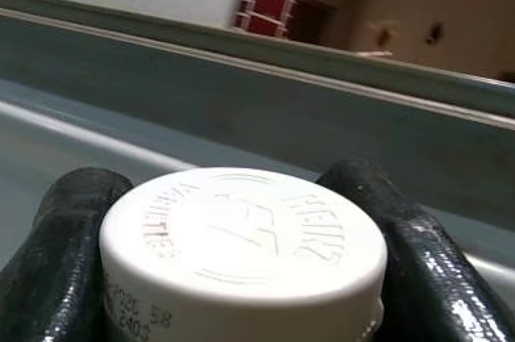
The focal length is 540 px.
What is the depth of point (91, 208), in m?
0.075
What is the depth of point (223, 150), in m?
0.189
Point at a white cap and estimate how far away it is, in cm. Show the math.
Position in the image: (244, 274)
Edge pixels: (106, 301), (378, 301)
Apparent size = 378 - 106 = 272 px
Actual size: about 3.2 cm
Distance from the camera = focal length * actual size / apparent size = 540 * 3.2 / 272 = 6.4 cm
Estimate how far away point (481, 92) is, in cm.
16.1
